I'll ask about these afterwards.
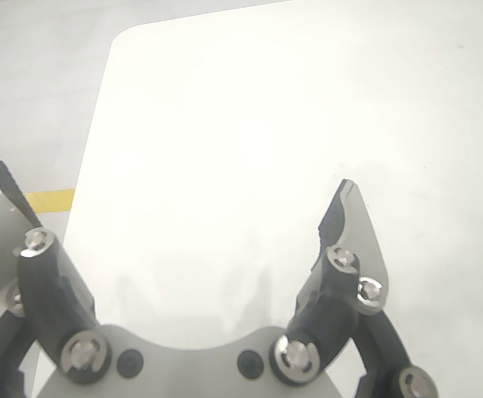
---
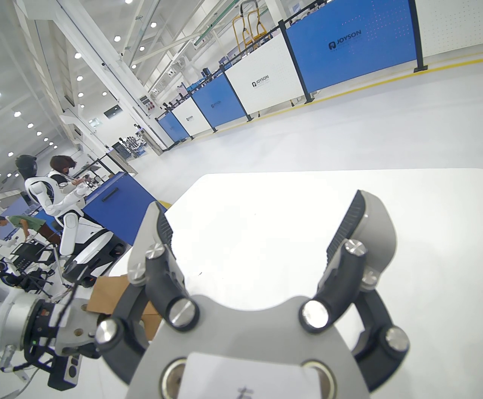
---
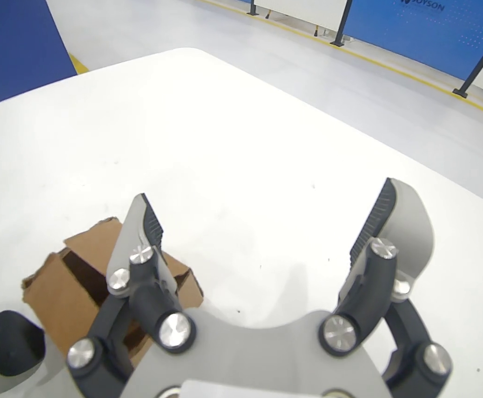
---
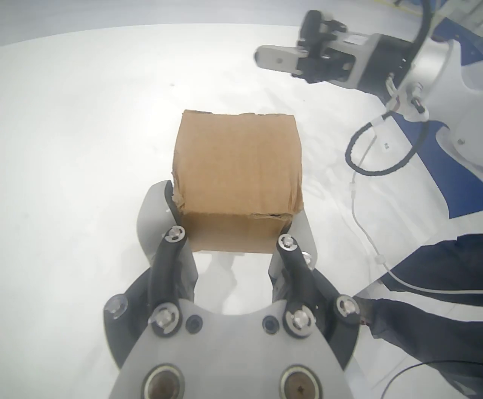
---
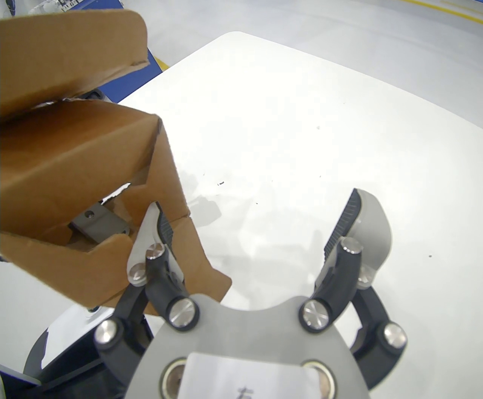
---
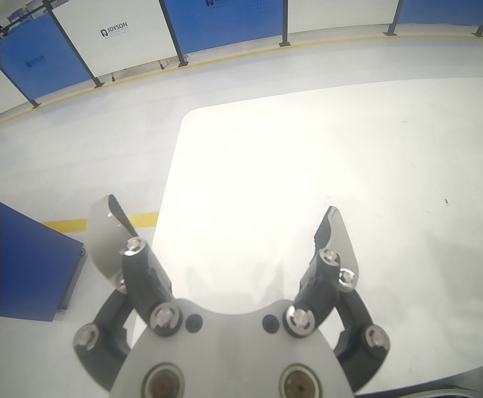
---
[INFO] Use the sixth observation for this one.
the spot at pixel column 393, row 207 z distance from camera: 10.6 in
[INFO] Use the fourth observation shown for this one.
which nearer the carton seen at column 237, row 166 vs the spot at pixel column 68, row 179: the carton seen at column 237, row 166
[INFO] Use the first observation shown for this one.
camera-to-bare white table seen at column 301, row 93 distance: 14.6 in
